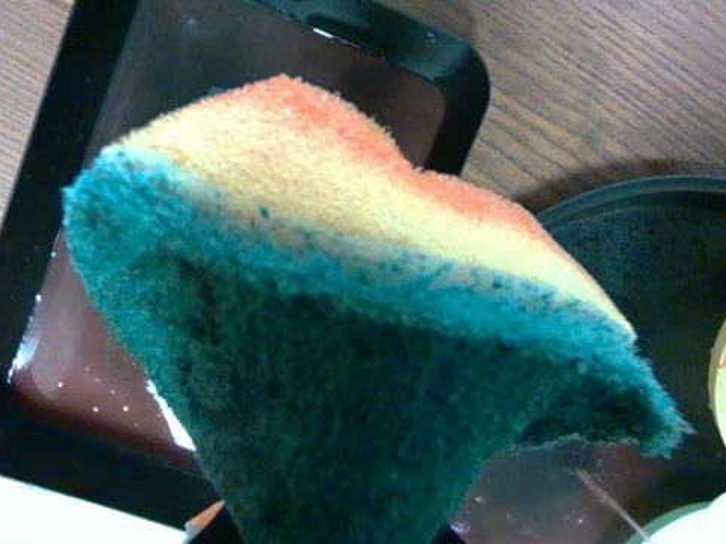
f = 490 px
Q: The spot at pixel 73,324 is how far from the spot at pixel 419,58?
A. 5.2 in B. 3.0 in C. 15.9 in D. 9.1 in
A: D. 9.1 in
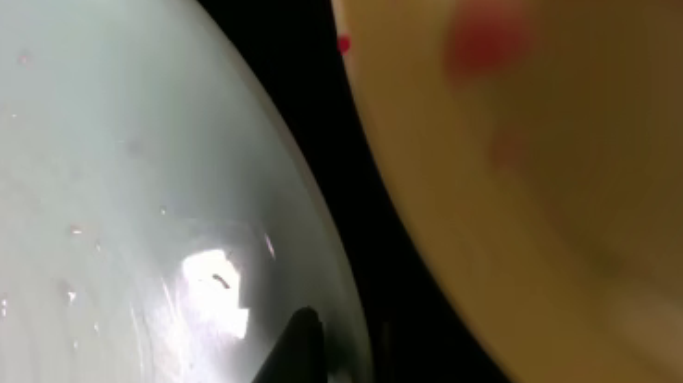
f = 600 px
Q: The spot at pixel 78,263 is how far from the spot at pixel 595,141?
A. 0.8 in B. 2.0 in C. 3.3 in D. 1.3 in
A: C. 3.3 in
